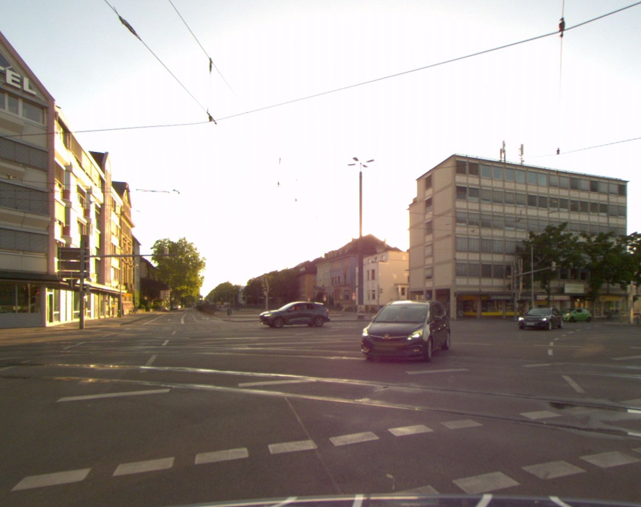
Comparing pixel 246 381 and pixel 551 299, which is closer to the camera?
pixel 246 381

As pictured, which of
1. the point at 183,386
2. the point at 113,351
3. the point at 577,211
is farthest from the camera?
the point at 577,211

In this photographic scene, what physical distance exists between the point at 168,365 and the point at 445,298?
1736 inches

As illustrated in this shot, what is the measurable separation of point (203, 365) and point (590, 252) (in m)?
48.6

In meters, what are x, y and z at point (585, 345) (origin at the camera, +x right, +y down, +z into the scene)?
(10.25, 3.47, 13.21)

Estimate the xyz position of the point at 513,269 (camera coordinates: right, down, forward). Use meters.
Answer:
(22.25, 1.84, 41.33)

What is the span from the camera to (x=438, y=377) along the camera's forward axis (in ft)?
24.6

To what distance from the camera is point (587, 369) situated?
27.3 feet

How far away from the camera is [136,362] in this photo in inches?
416

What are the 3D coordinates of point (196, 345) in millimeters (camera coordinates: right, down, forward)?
(-4756, 3658, 15167)

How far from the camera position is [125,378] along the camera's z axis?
8.46 metres

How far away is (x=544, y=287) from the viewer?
1654 inches

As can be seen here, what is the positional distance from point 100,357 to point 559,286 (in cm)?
5223

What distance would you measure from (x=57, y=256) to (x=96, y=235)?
996 cm

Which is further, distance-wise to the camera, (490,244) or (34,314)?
(490,244)

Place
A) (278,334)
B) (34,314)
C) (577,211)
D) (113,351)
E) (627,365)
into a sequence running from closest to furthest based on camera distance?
1. (627,365)
2. (113,351)
3. (278,334)
4. (34,314)
5. (577,211)

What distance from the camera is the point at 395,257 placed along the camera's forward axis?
69.1m

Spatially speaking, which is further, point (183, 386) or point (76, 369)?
point (76, 369)

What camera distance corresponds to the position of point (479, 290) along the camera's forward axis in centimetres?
4440

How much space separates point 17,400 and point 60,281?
26.6 meters

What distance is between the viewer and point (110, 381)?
26.8 feet

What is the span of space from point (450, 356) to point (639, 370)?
4629 millimetres

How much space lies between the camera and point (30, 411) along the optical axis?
606 cm
